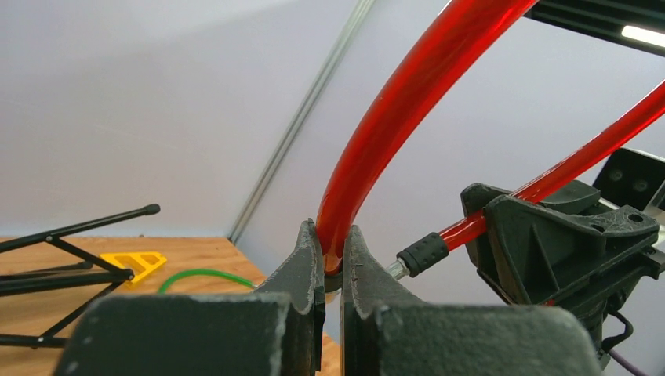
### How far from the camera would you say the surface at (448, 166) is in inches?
33.2 inches

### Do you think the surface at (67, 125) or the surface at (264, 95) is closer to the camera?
the surface at (67, 125)

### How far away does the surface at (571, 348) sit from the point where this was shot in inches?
1.3 inches

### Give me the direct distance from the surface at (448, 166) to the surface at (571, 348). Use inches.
33.5 inches

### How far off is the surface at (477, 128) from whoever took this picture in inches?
32.4 inches

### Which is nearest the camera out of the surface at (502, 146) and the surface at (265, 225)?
the surface at (502, 146)

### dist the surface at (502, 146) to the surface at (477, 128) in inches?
2.9 inches

